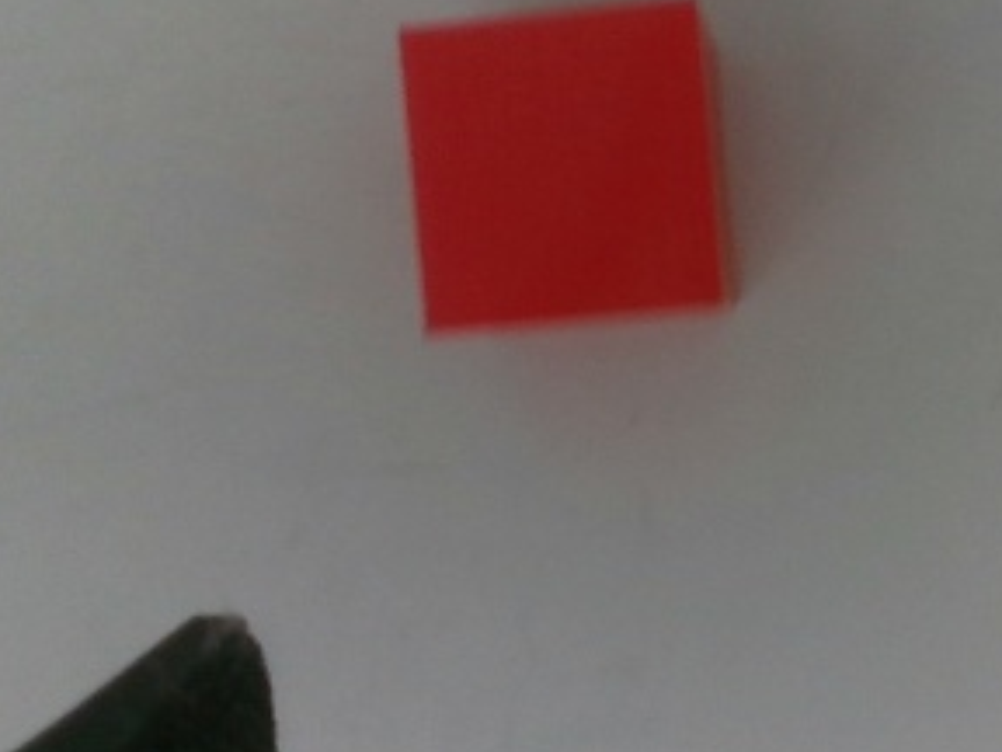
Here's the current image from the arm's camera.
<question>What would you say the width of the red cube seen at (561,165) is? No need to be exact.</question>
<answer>5 centimeters</answer>
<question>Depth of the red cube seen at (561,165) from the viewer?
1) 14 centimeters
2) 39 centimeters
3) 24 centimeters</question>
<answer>3) 24 centimeters</answer>
